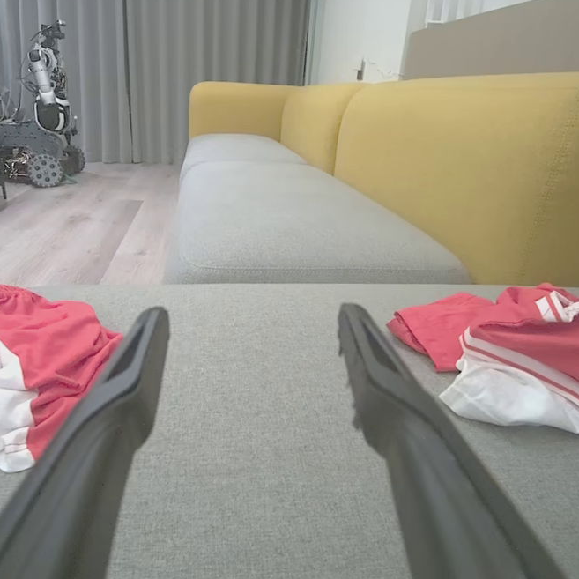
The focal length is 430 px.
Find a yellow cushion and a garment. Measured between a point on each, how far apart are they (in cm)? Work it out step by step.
Yellow cushion: pixel (534, 167), depth ≈ 71.2 cm
Garment: pixel (569, 362), depth ≈ 32.3 cm
Difference in the image plane ≈ 34.5 cm
Depth difference = 71.2 − 32.3 = 38.9 cm
Distance = √(difference in the image plane² + depth difference²) = √(34.5² + 38.9²) = 52.0 cm
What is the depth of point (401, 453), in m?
0.073
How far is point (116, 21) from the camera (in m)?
3.284
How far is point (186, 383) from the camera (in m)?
0.358
